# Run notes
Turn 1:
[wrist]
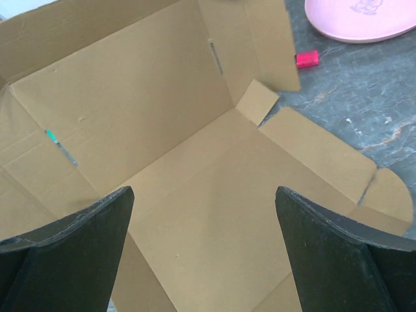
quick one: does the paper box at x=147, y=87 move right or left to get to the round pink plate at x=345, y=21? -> right
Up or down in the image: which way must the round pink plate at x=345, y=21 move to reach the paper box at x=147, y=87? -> down
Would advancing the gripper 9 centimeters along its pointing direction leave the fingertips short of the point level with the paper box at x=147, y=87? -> yes
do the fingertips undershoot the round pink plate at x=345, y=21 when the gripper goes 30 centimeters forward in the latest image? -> yes
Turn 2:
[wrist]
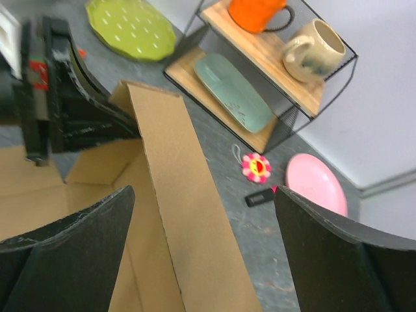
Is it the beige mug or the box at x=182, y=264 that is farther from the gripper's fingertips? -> the beige mug
